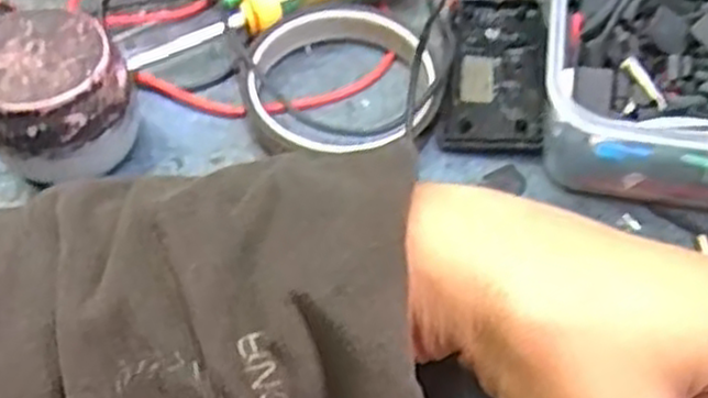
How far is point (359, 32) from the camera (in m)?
0.371
